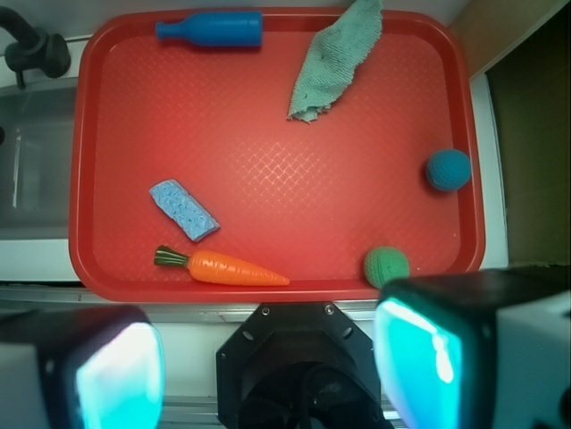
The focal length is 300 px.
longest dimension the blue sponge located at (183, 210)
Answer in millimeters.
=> 73
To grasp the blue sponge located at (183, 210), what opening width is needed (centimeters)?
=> 3.1
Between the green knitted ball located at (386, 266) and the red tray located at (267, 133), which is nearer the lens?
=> green knitted ball
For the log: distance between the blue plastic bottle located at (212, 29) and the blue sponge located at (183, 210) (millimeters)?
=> 193
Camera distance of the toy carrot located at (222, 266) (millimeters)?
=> 285
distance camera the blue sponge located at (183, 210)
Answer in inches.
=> 11.7
